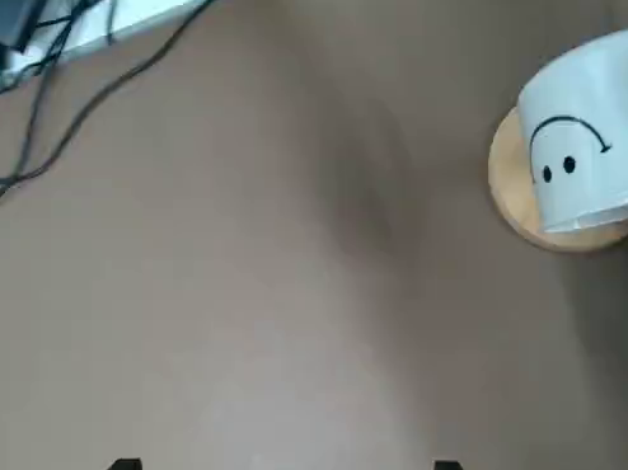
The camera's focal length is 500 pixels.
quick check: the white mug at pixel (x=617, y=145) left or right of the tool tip Right for the white mug at pixel (x=617, y=145).
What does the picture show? A plain brownish surface with a white smiley-face cup on a round wooden coaster at the right and black cables at the top left.
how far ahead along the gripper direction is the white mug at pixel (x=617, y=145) The white mug at pixel (x=617, y=145): 11.0 centimetres.
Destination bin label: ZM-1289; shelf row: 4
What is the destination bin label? ZM-1289
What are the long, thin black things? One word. Cables
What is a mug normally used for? Holding drinks
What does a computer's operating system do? It manages the computer's hardware and runs its programs.
